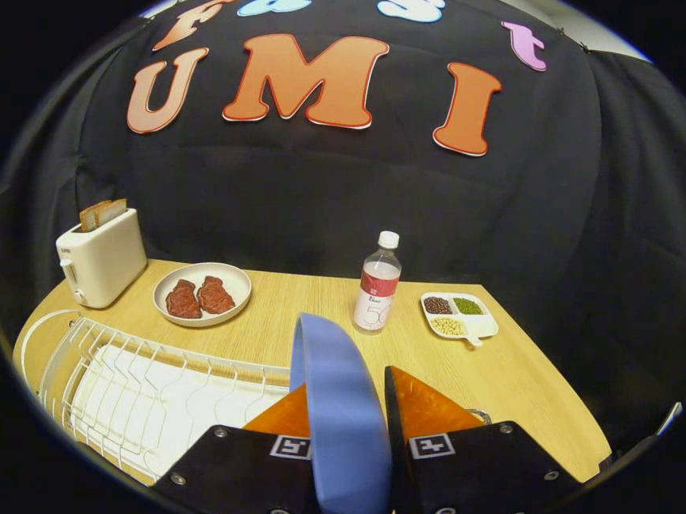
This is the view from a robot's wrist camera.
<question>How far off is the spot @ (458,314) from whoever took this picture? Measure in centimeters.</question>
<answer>45.2</answer>
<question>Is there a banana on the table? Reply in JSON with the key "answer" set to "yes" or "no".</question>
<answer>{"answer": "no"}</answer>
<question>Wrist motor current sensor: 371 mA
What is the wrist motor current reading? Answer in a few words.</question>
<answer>371 mA</answer>
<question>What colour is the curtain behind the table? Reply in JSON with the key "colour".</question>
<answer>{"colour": "black"}</answer>
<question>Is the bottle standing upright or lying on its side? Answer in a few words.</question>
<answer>Standing upright</answer>
